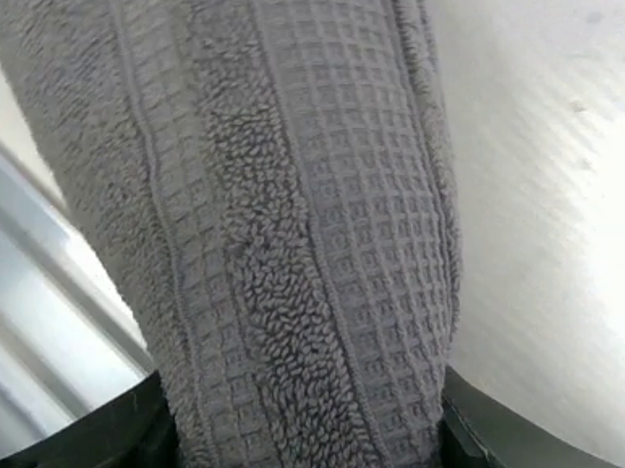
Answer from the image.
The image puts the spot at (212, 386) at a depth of 4 inches.
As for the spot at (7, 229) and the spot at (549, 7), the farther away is the spot at (7, 229).
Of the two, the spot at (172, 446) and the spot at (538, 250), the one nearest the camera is the spot at (172, 446).
